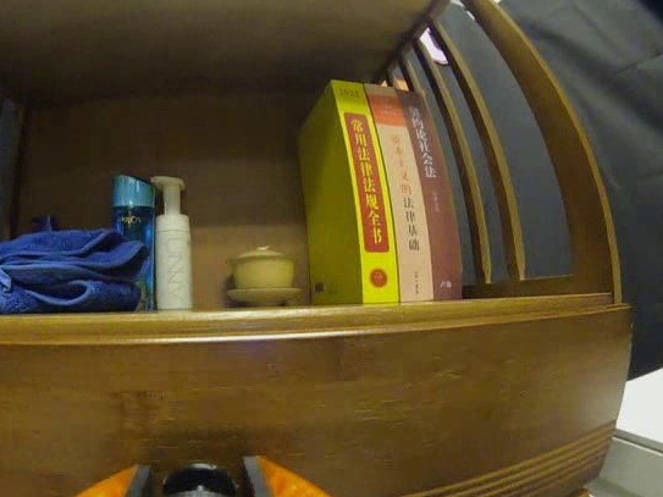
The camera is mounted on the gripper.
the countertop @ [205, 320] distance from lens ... 150mm
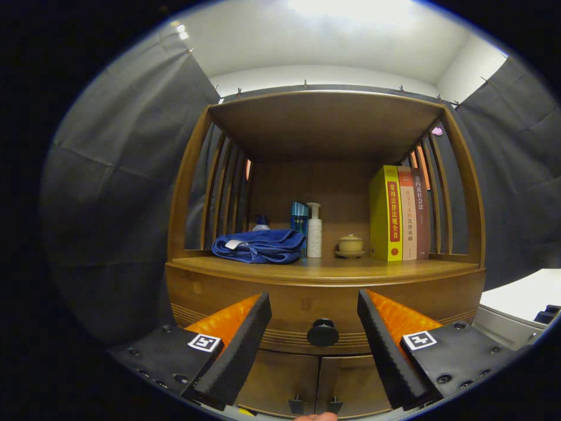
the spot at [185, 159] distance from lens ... 361mm
